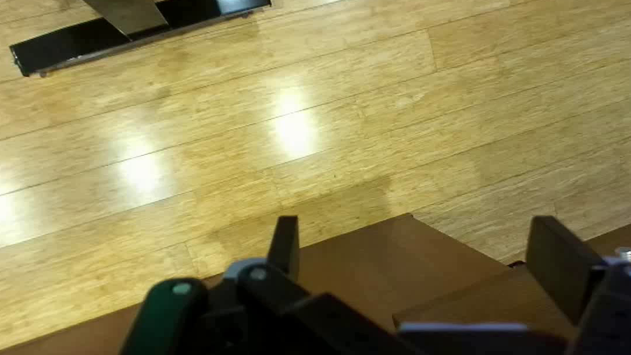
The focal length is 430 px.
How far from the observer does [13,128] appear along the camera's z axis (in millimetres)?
1215

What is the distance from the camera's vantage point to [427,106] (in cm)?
139.4

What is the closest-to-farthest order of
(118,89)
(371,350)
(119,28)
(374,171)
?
(371,350) → (119,28) → (118,89) → (374,171)

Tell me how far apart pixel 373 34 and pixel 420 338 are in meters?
1.344

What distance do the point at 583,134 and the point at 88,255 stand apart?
1.691 meters

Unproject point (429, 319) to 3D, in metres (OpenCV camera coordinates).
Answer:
(0.093, 0.116, 0.343)

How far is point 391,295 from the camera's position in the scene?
0.882 meters

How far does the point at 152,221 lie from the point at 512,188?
1.205 m

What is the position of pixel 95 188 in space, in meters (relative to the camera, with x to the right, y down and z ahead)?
(-0.637, 0.034, 1.267)

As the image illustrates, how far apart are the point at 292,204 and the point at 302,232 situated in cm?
9.9

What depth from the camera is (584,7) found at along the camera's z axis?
1440mm

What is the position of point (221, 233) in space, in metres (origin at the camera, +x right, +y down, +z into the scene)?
(-0.294, 0.175, 1.347)

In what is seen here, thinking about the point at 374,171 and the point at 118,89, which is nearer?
the point at 118,89

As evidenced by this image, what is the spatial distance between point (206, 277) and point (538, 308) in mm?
1162

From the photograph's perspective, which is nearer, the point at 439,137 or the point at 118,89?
the point at 118,89

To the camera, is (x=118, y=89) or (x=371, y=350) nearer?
(x=371, y=350)

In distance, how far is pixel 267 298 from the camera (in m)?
0.106

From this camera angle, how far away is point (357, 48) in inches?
52.56

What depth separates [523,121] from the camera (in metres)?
1.455

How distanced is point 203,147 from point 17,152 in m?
0.494

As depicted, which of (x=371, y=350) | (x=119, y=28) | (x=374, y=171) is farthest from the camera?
(x=374, y=171)

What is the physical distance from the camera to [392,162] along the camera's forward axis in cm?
140.2

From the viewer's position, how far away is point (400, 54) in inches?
53.51
